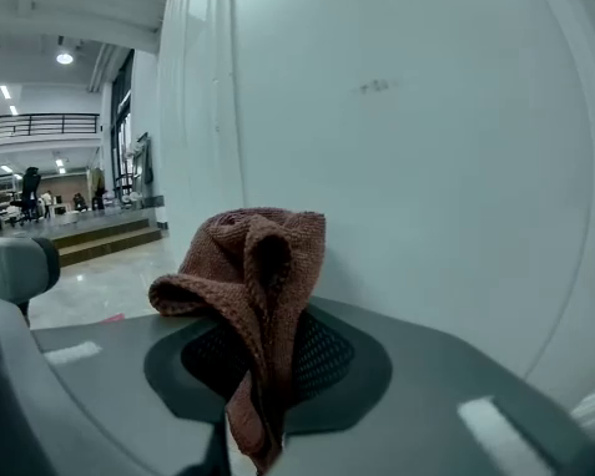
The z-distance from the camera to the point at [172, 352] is 2 inches.
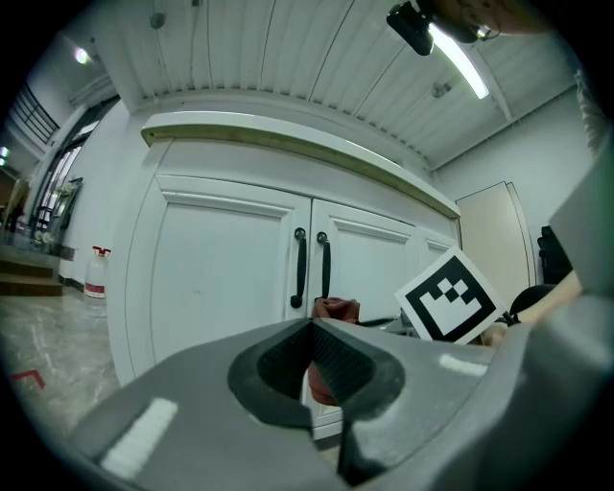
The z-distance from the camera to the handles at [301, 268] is 8 inches.
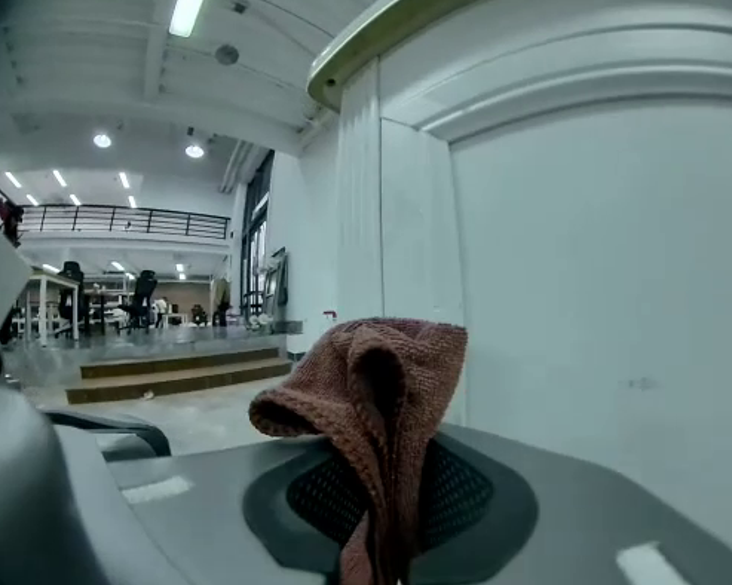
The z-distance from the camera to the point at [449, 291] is 4 inches.
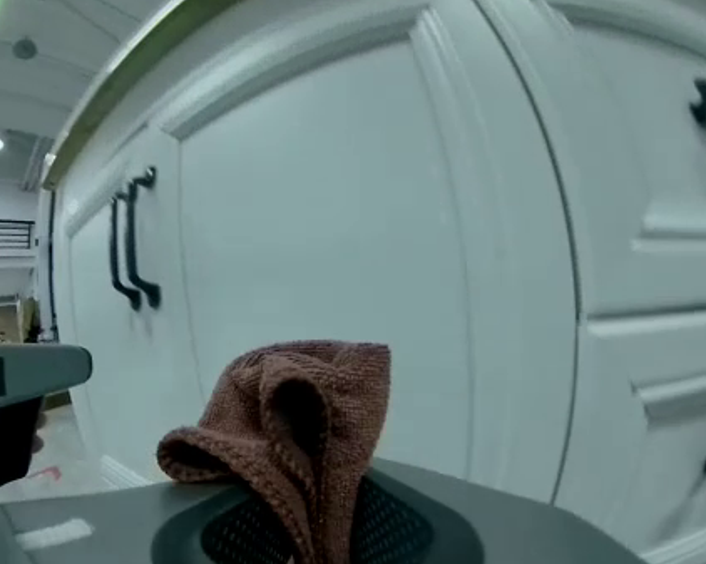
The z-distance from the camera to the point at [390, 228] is 5 inches.
